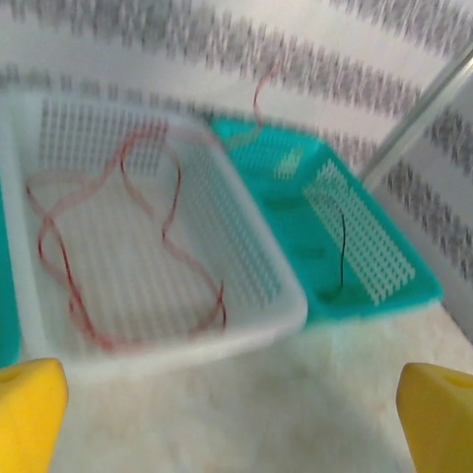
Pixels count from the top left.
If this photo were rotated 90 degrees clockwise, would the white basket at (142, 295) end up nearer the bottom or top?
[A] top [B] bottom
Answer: [A]
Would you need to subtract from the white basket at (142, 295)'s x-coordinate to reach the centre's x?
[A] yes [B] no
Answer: [B]
